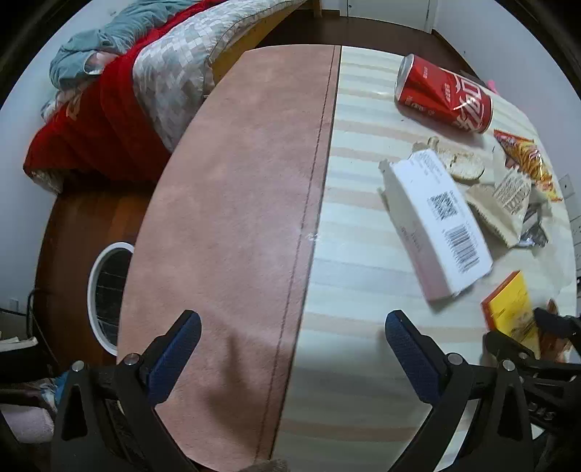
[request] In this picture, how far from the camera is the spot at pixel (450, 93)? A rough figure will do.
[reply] 14 cm.
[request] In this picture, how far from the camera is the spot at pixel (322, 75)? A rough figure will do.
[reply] 21 cm.
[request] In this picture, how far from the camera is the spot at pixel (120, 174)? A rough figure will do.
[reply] 61 cm.
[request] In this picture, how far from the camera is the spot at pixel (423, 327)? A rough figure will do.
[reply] 13 cm.
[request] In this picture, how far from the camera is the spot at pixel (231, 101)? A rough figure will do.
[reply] 22 cm.
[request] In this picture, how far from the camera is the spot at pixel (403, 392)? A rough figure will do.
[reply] 12 cm.
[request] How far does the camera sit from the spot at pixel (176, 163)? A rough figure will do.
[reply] 20 cm.
